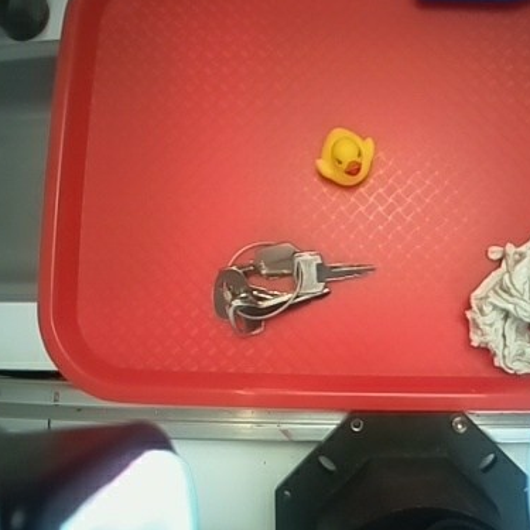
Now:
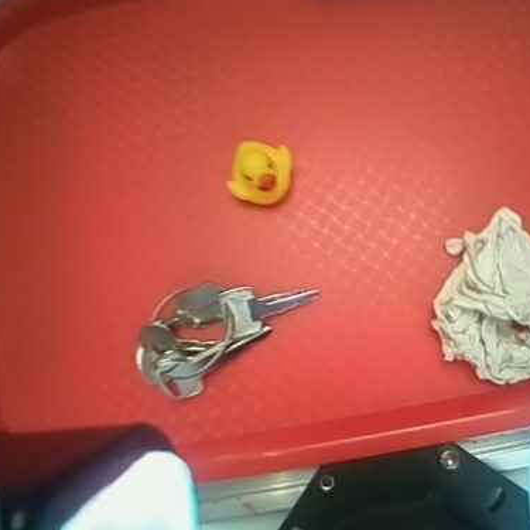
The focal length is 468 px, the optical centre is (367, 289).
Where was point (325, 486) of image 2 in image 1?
[355, 428]
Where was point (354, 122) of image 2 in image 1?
[430, 128]
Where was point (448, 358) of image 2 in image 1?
[474, 343]
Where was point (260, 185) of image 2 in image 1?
[347, 170]
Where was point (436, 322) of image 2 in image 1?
[469, 313]
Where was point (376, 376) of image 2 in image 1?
[409, 347]
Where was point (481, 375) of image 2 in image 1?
[496, 362]
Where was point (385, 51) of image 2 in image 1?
[468, 71]
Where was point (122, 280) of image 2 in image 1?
[206, 225]
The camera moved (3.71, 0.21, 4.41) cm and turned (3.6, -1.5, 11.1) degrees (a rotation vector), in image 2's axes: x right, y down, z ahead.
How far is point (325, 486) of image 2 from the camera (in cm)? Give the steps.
Same point in image 1: (355, 428)
Lens distortion: small
Without the rotation = (355, 428) rotated by (-3.6, 1.5, -11.1) degrees = (398, 459)
Disparity in x = 398 - 325 = 73 px
Pixels from centre = 398 - 367 = 31 px
Depth = (focal length · move right - pixels from centre · move ahead) / disparity = (468 · 3.71 - 31 · 4.41) / 73 = (1736.28 - 136.71) / 73 = 1599.57 / 73 = 21.9 cm
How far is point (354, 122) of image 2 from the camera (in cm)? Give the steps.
Same point in image 1: (430, 128)
Lens distortion: small
Without the rotation = (430, 128) rotated by (-3.6, 1.5, -11.1) degrees = (412, 150)
Disparity in x = 412 - 354 = 58 px
Pixels from centre = 412 - 367 = 45 px
Depth = (focal length · move right - pixels from centre · move ahead) / disparity = (468 · 3.71 - 45 · 4.41) / 58 = (1736.28 - 198.45) / 58 = 1537.83 / 58 = 26.5 cm
